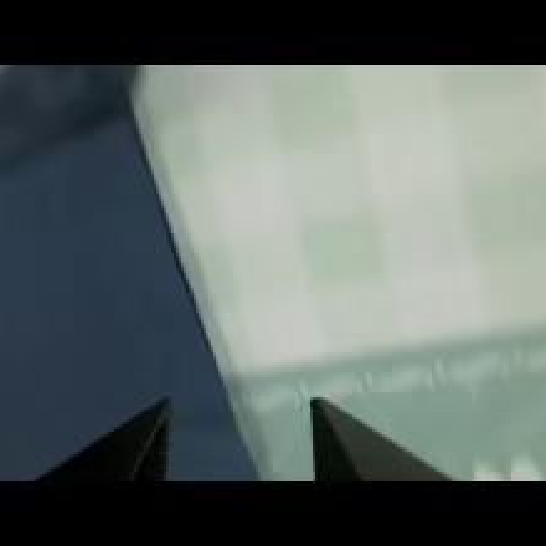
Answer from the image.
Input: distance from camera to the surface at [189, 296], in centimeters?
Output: 32 centimeters
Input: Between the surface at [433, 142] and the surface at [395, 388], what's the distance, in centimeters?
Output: 12 centimeters
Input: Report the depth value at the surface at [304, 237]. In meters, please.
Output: 0.30 meters
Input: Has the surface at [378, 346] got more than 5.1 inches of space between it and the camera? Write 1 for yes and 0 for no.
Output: 1
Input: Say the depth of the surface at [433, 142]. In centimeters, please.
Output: 28 centimeters
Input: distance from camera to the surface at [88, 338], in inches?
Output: 13 inches
